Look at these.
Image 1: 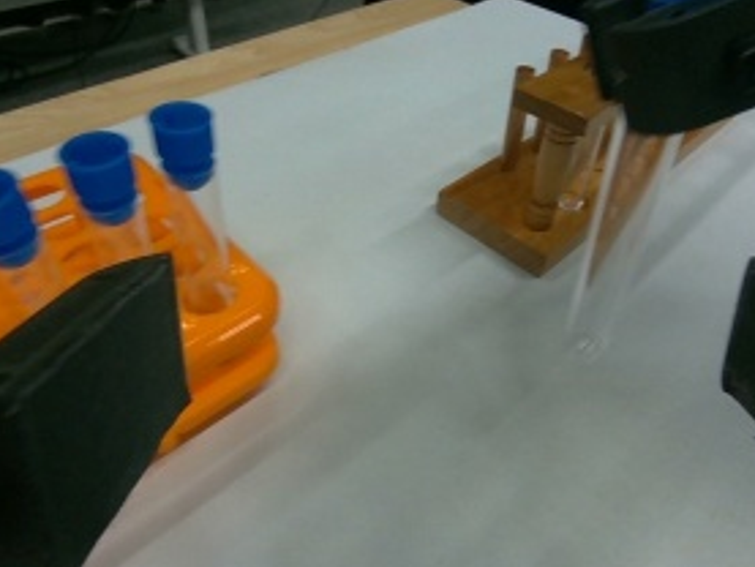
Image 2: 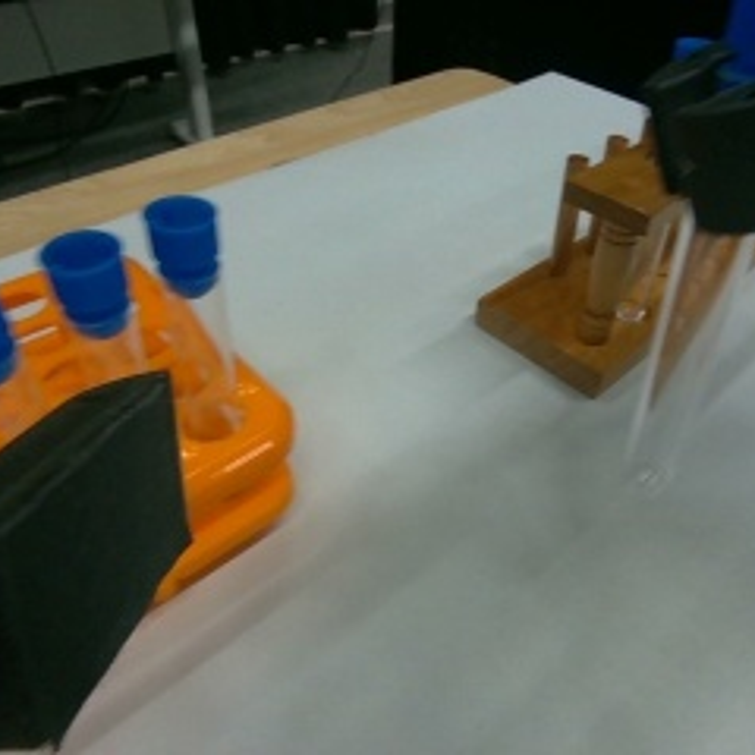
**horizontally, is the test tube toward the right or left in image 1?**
left

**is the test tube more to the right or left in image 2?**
left

